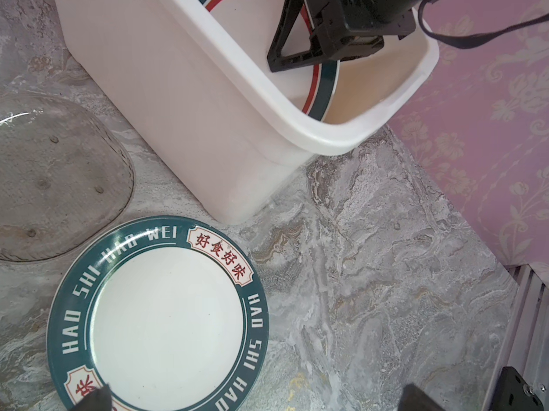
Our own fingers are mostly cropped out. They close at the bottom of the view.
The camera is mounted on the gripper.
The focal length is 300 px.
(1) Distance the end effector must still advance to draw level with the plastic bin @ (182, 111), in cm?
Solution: 19.0
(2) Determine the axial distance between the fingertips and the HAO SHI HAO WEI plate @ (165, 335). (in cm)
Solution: 13.2
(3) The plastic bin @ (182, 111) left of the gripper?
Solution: Yes.
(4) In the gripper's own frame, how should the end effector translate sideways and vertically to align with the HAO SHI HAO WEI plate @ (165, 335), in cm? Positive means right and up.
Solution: -7.9, -10.5
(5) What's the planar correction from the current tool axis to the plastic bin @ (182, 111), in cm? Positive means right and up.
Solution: -5.8, 6.3
